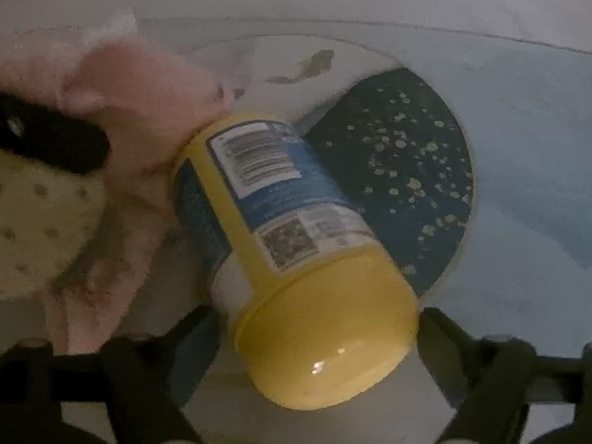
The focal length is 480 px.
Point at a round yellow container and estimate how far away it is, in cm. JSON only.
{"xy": [318, 306], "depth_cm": 12.1}
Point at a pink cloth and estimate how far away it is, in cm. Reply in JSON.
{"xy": [147, 98], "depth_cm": 16.0}
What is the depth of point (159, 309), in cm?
19.5
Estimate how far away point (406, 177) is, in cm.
23.7
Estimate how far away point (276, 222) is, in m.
0.135
